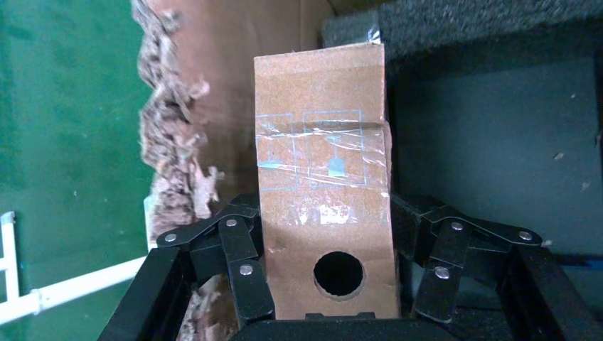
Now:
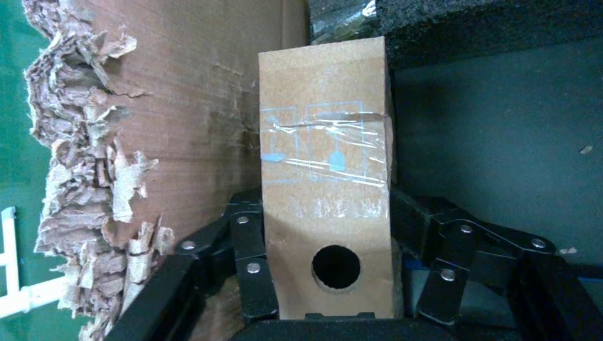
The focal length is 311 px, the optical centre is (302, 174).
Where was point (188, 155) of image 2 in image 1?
[237, 168]
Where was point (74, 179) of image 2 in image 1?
[171, 188]
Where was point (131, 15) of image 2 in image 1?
[201, 63]
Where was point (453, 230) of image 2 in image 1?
[444, 228]
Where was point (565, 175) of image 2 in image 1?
[541, 178]
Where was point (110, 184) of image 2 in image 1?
[190, 191]
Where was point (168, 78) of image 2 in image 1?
[224, 108]
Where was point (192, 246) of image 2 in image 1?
on the gripper
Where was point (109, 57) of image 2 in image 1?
[190, 97]
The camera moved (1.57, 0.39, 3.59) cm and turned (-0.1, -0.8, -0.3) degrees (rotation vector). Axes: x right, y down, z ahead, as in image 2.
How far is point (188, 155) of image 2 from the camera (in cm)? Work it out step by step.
In image 1: (237, 168)
Lens distortion: small
With the camera's turn undone = (237, 168) rotated by (0.1, 0.8, 0.3) degrees = (242, 167)
Parallax in x = 242 − 188 = 54 px
Pixels from centre = 242 − 302 = -60 px
Depth = (focal length × move right − pixels from centre × move ahead) / parallax = (311 × 1.57 − (-60) × 3.59) / 54 = (488.27 − (-215.4)) / 54 = 703.67 / 54 = 13.0 cm
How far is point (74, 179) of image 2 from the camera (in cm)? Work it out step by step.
In image 1: (171, 188)
Lens distortion: small
With the camera's turn undone = (171, 188) rotated by (0.1, 0.8, 0.3) degrees = (176, 187)
Parallax in x = 176 − 74 = 102 px
Pixels from centre = 176 − 302 = -126 px
Depth = (focal length × move right − pixels from centre × move ahead) / parallax = (311 × 1.57 − (-126) × 3.59) / 102 = (488.27 − (-452.34)) / 102 = 940.61 / 102 = 9.2 cm
